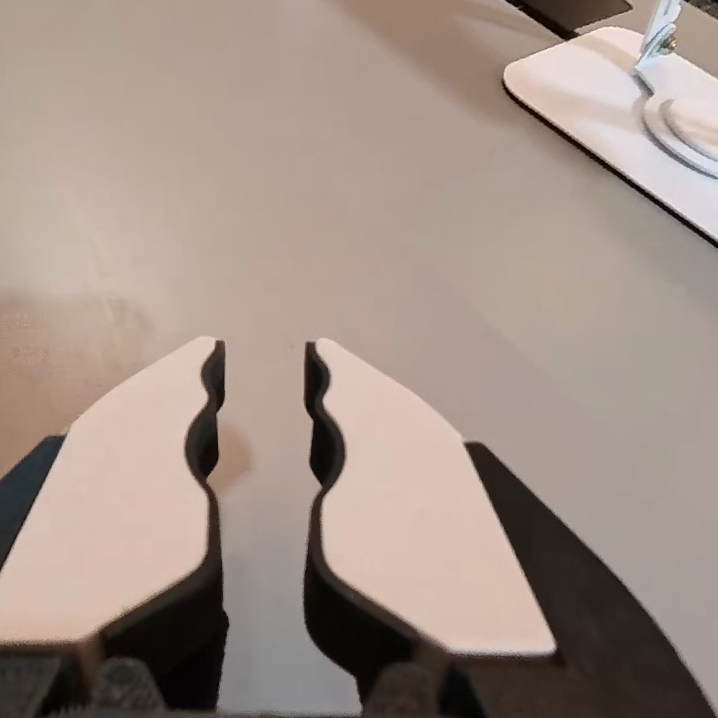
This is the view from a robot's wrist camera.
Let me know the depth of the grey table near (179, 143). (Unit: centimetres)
The distance from the camera to the grey table near (179, 143) is 25.8 centimetres.
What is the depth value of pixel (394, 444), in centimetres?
Looking through the camera, pixel (394, 444) is about 9.7 centimetres away.
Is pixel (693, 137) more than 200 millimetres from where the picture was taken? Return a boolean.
True
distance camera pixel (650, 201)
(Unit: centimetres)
Relative to the camera, pixel (650, 201) sits at a depth of 33.8 centimetres.
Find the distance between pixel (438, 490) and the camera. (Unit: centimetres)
The camera sees pixel (438, 490) at a depth of 8.8 centimetres.
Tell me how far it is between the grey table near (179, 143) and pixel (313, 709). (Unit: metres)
The distance from the grey table near (179, 143) to pixel (313, 709) is 0.238 metres.
